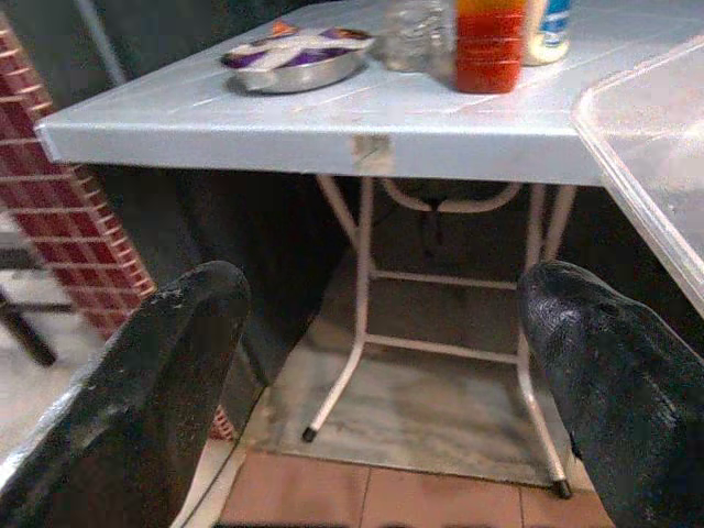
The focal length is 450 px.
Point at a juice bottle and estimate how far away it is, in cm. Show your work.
Pixel: (490, 24)
Edge pixels: (457, 45), (521, 47)
Span in pixels = √((521 - 457)² + (47 - 45)²) = 64 px
Physical span ≈ 4.8 cm
Depth = focal length × physical span / span in pixels = 450 × 4.8 / 64 = 33.8 cm
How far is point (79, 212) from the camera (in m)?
0.556
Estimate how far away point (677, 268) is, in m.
0.143
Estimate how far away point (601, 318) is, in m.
0.073
